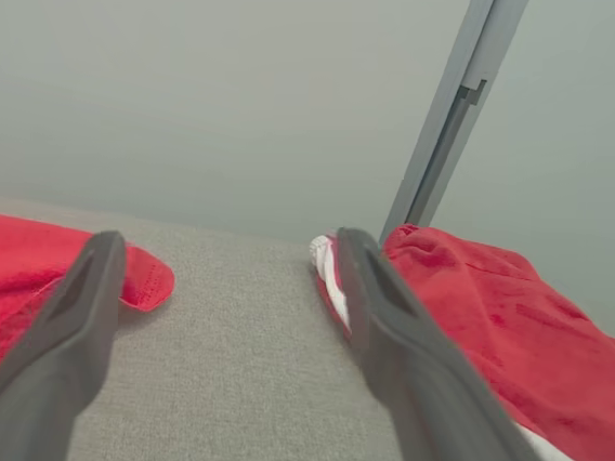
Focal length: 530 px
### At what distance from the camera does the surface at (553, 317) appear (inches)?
14.7

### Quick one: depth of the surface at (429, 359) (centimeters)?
7.8

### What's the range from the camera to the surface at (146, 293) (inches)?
12.2

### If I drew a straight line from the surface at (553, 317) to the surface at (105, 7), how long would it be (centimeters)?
53.3

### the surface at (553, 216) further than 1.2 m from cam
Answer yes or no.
no

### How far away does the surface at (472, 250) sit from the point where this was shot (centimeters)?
43.5

